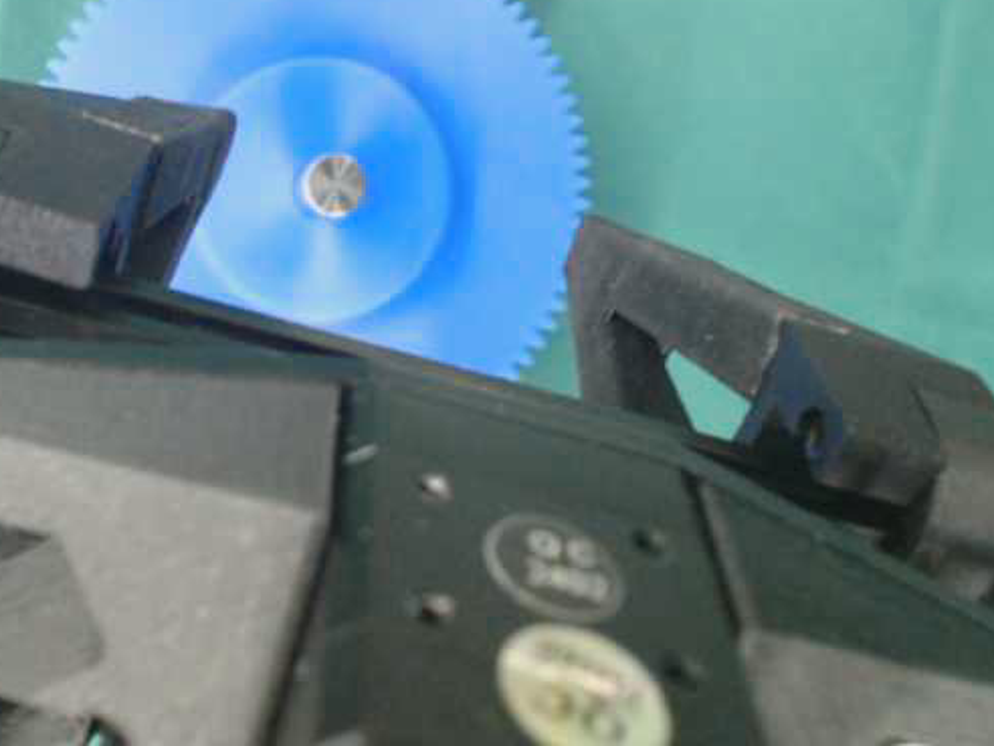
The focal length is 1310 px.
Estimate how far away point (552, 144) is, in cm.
26.7
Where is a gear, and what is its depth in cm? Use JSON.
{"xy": [443, 61], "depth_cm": 26.5}
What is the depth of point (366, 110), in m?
0.27
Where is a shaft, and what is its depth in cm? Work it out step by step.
Pixel: (332, 184)
Opposite edges: (311, 161), (356, 207)
Size in pixels = √((356 − 311)² + (207 − 161)²) = 64 px
Actual size ≈ 1.3 cm
Distance from the camera = focal length × actual size / size in pixels = 1310 × 1.3 / 64 = 26.6 cm
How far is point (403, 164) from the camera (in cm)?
26.6
